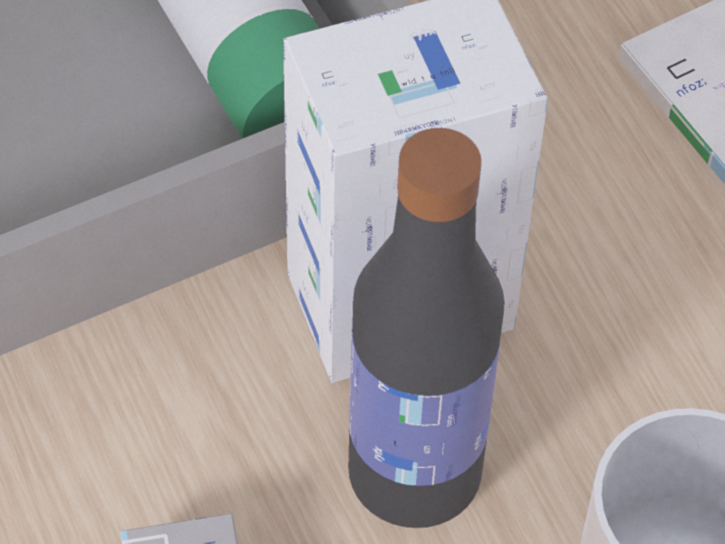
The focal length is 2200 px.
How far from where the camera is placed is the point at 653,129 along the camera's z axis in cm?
109.0

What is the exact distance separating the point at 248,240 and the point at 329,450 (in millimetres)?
114

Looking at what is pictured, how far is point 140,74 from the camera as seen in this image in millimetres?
1099

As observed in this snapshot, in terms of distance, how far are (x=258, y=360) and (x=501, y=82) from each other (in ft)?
0.667

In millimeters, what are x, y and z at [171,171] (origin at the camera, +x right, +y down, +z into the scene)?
(-85, -45, 977)

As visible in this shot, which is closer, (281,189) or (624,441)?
(624,441)

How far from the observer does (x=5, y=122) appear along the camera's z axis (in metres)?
1.081

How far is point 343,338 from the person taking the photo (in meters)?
0.976

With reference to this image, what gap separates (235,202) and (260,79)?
64 millimetres

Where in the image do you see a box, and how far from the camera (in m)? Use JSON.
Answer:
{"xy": [364, 131], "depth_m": 0.866}

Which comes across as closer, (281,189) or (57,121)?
(281,189)

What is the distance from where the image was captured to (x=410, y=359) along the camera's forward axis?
2.788 ft

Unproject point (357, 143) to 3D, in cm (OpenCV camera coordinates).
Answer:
(-0.2, -5.0, 86.3)

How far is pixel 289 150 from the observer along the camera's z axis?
3.106ft

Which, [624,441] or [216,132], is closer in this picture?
[624,441]

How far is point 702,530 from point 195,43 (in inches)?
13.22

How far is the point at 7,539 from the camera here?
0.959 m

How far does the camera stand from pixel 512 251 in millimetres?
965
